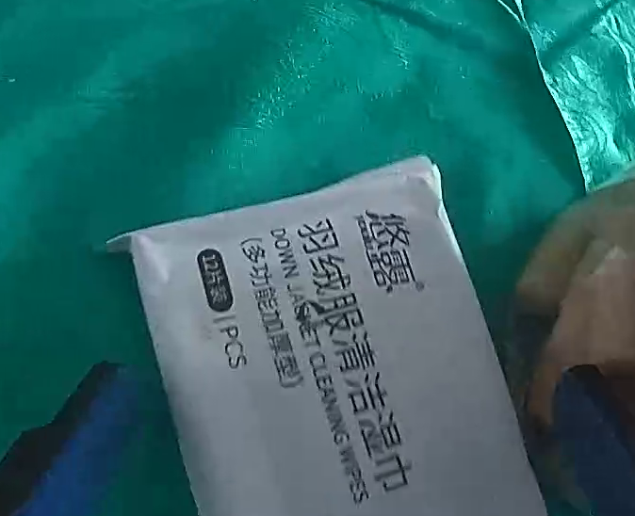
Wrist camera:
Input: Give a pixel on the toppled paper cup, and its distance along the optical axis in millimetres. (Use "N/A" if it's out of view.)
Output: N/A
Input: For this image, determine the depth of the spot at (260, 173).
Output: 163 mm
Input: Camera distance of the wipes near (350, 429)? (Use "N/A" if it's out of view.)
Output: 129 mm
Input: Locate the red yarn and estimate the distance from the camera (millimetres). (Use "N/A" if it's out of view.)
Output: N/A
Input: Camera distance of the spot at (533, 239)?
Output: 173 mm
